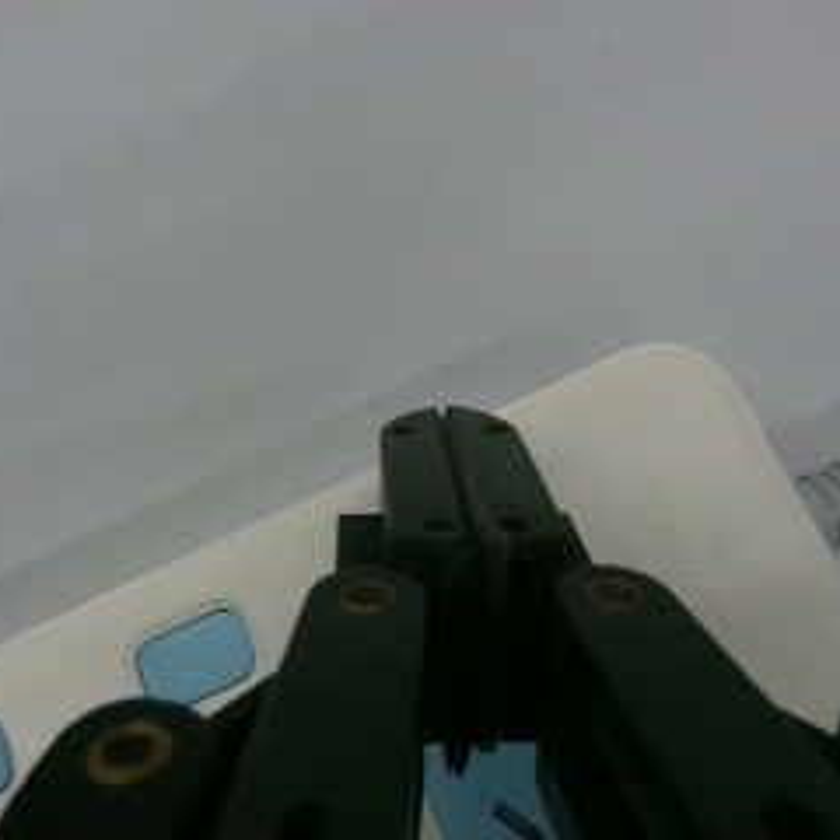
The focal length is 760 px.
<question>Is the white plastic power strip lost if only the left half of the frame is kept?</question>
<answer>yes</answer>
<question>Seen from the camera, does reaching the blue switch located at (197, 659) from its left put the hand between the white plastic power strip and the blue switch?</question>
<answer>no</answer>
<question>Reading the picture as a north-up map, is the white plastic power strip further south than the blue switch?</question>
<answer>no</answer>
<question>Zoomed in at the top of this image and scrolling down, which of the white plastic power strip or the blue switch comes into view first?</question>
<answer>the white plastic power strip</answer>
